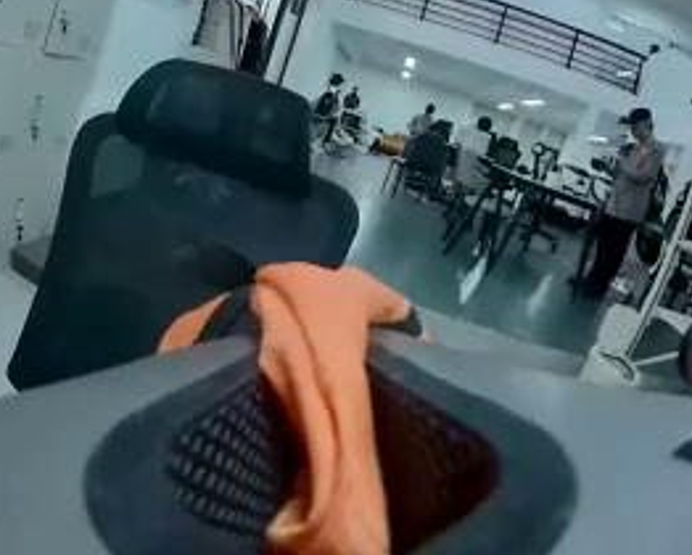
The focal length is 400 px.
* **the chair @ [170, 228] depth:** 0.62 meters
* **estimated depth of the spot at pixel [136, 27]:** 1.45 meters
* **the spot at pixel [487, 196] distance to camera:** 2.69 meters
* **farthest of the spot at pixel [355, 6] and the spot at pixel [468, 307]:** the spot at pixel [355, 6]
* **the spot at pixel [542, 210] camera range:** 4.24 meters
* **measured distance the spot at pixel [468, 307] to the chair @ [170, 228]:** 1.85 meters
* **the spot at pixel [439, 35] depth:** 4.64 meters
